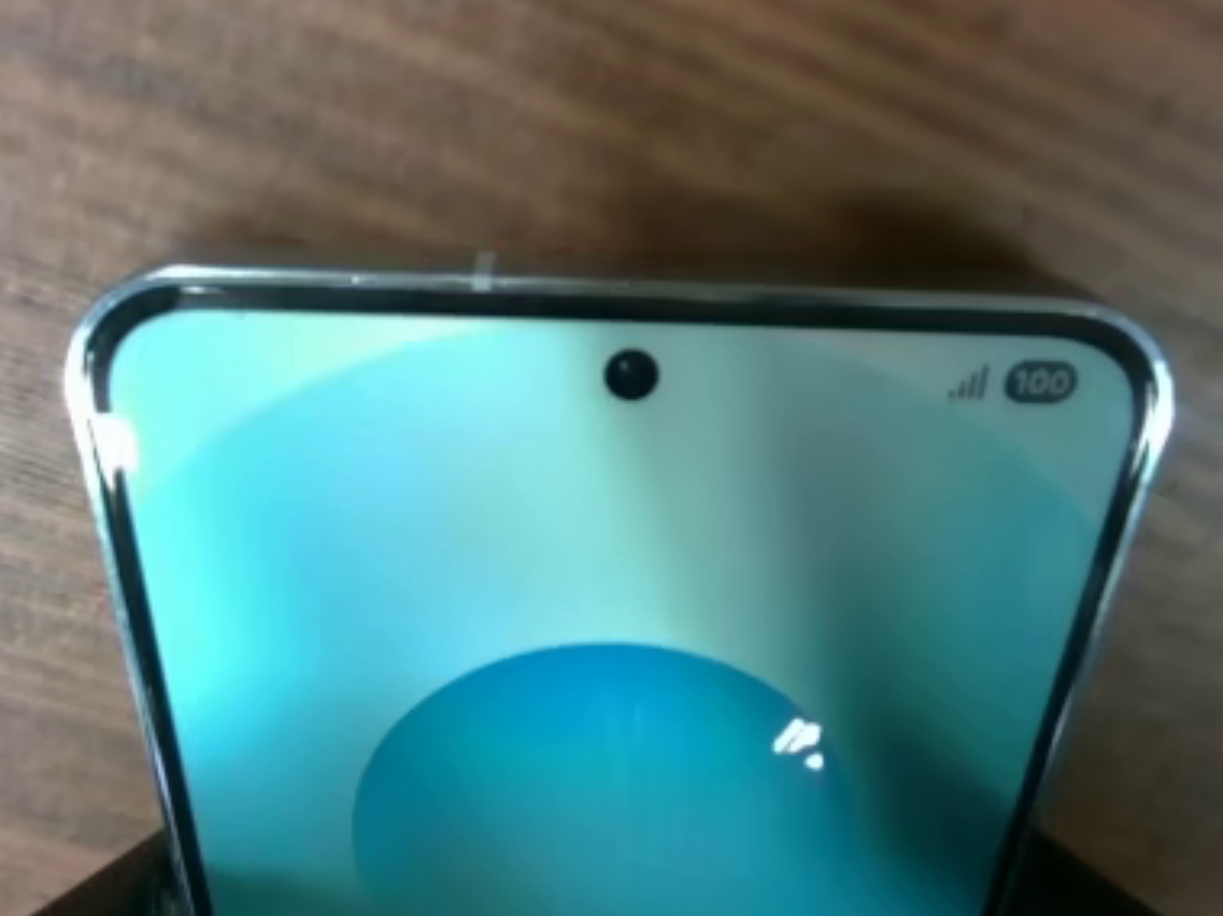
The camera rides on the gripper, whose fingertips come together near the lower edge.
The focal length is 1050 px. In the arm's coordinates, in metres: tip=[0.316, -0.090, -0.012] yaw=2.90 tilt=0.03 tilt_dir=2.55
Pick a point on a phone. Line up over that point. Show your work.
Phone: pixel (611, 736)
Spot straight below the gripper: (601, 882)
Error right in the image ~ -0.001 m
Error up in the image ~ 0.024 m
Image right, in the arm's axes = (cos(yaw), sin(yaw)) = (cos(2.90), sin(2.90)) = (-0.971, 0.239)
Image up, in the arm's axes = (-sin(yaw), cos(yaw)) = (-0.239, -0.971)
Move = error right * image right + error up * image up = -0.001 * (-0.971, 0.239) + 0.024 * (-0.239, -0.971) = (-0.005, -0.024) m
Target = tip + move = (0.316, -0.090) + (-0.005, -0.024) = (0.311, -0.114) m
Length of the move = sqrt((-0.005)**2 + (-0.024)**2) = 0.025 m
Already lined up (within 0.02 m)? 0.025 >= 0.02, so no
